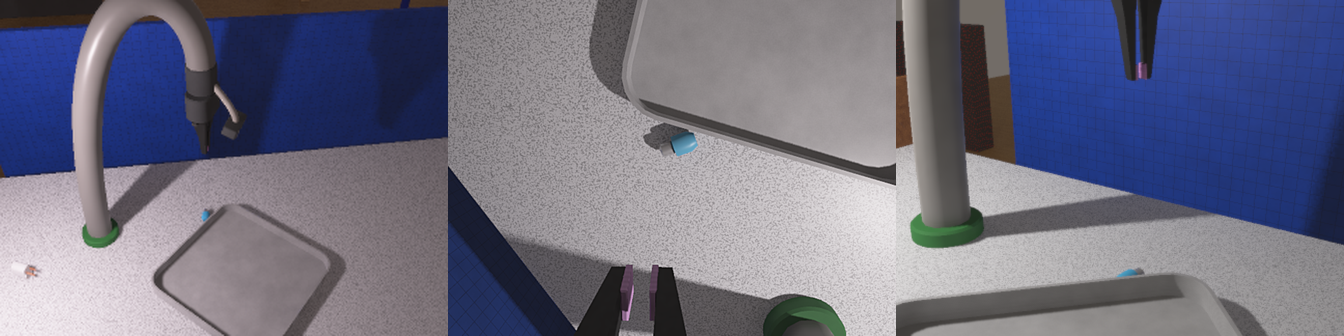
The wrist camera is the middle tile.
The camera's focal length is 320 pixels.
Of the two, pixel (x=769, y=208) and pixel (x=708, y=27), the farther is pixel (x=769, y=208).
The plug at (x=679, y=144) has a depth from the camera of 302 mm.
Pixel (x=508, y=158) has a depth from the camera of 334 mm.
The real-world distance between the plug at (x=679, y=144) and pixel (x=508, y=158) is approximately 182 mm.
